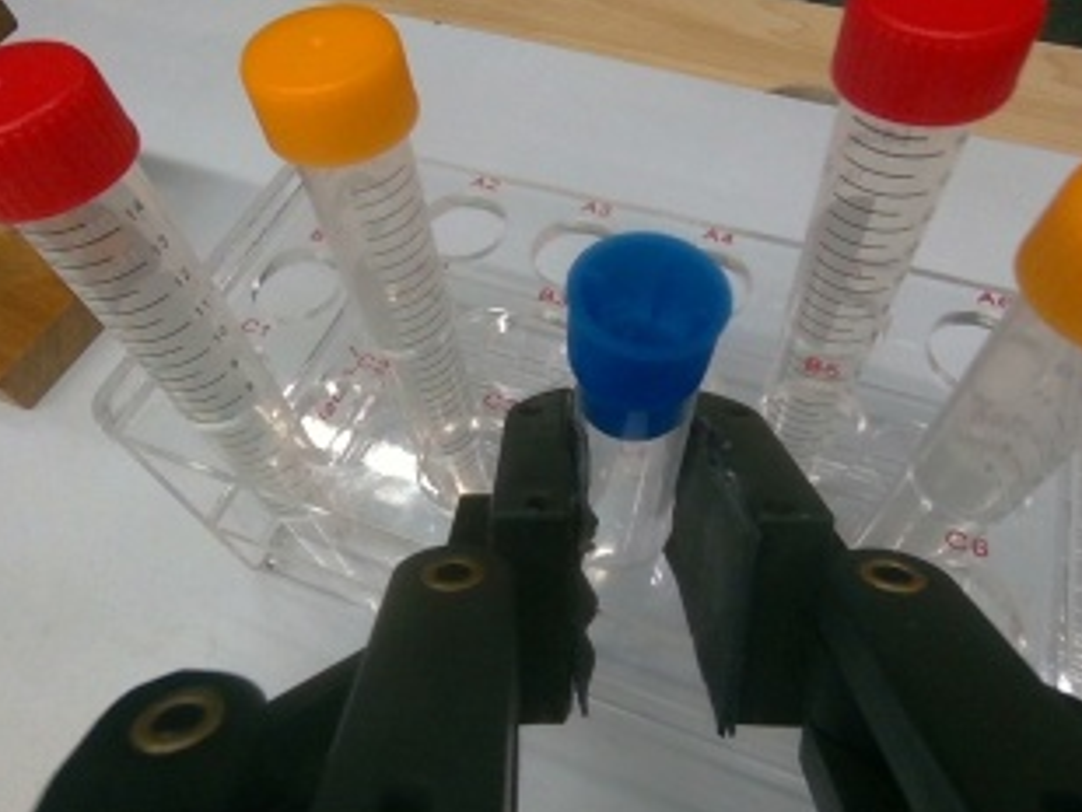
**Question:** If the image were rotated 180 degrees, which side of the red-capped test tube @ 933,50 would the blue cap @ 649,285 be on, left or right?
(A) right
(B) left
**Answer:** A

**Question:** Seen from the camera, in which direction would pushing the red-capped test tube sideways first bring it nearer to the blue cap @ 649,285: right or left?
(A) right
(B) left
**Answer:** B

